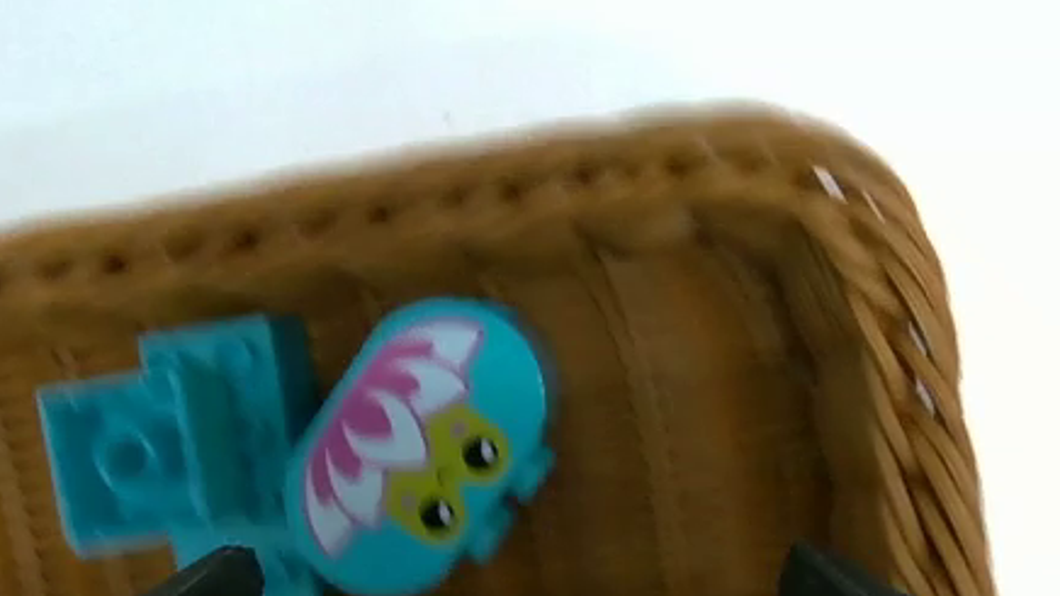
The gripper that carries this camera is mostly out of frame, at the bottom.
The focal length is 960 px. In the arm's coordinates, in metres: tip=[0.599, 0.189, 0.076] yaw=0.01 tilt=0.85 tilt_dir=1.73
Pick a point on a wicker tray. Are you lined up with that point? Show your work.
Wicker tray: pixel (725, 273)
Spot straight below the gripper: (575, 518)
Gap right in the image ≈ 0.035 m
Gap up in the image ≈ 0.055 m
Image right, in the arm's axes = (cos(yaw), sin(yaw)) = (cos(0.01), sin(0.01)) = (1.000, 0.010)
Image up, in the arm's axes = (-sin(yaw), cos(yaw)) = (-0.010, 1.000)
Move = gap right × image right + gap up × image up = 0.035 × (1.000, 0.010) + 0.055 × (-0.010, 1.000) = (0.034, 0.055) m
Target = tip + move = (0.599, 0.189) + (0.034, 0.055) = (0.633, 0.244) m
Length of the move = √(0.034² + 0.055²) = 0.065 m
Lined up (within 0.02 m)? 0.065 ≥ 0.02, so no
